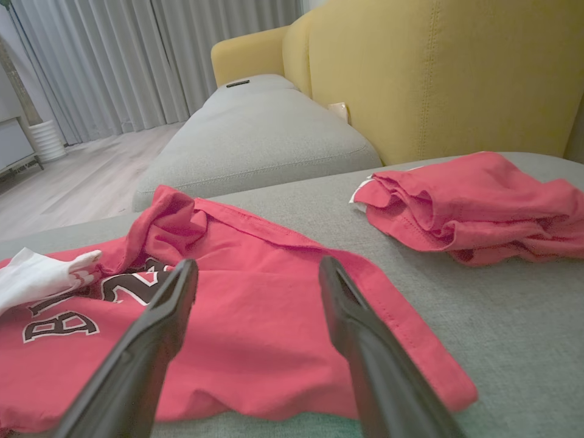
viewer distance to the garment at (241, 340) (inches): 6
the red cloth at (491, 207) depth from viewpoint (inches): 8
